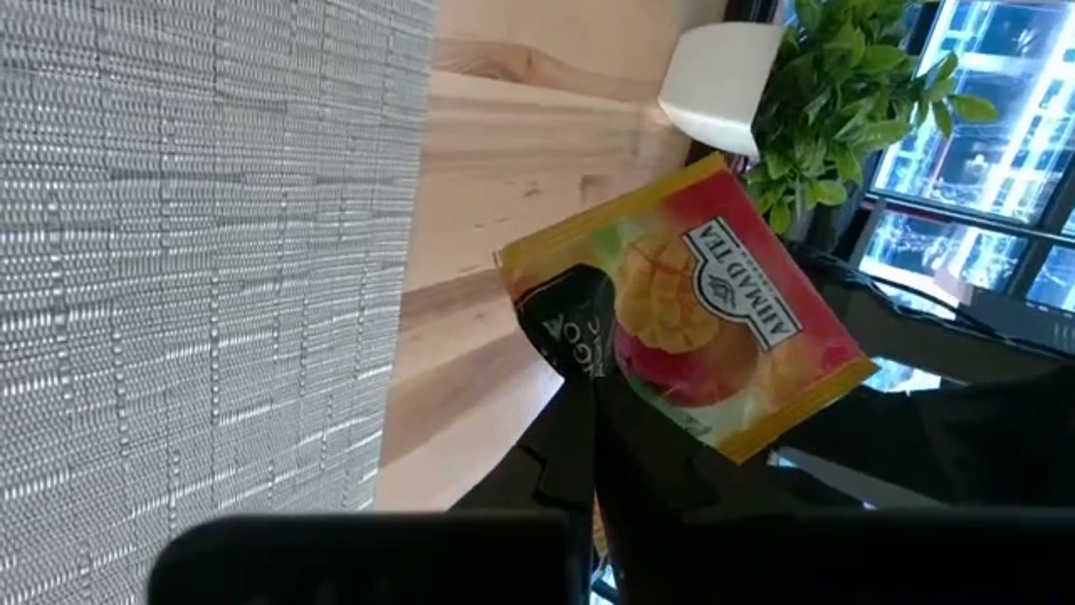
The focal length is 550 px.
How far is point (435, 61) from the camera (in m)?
0.196
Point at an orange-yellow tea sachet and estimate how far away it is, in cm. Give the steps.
Pixel: (665, 296)
Opposite edges: (595, 208), (767, 442)
Span in pixels = √((767 − 595)² + (442 − 208)²) = 290 px
True span ≈ 6.3 cm
Depth = focal length × true span ÷ span in pixels = 550 × 6.3 ÷ 290 = 11.9 cm
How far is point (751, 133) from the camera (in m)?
0.338
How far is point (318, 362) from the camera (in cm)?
19.8
